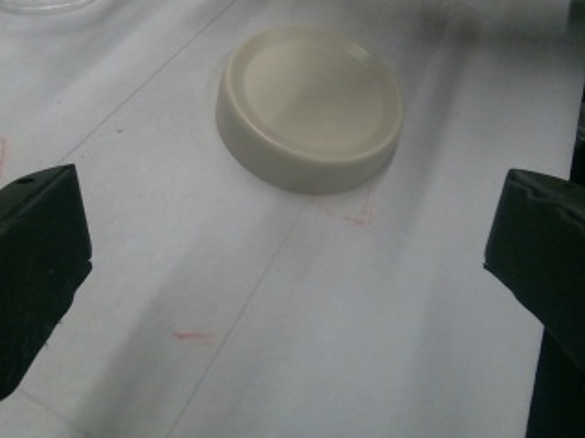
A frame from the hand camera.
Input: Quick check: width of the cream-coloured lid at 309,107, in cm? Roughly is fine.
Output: Around 8 cm.
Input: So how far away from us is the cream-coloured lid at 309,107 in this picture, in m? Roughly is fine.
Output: Around 0.17 m.
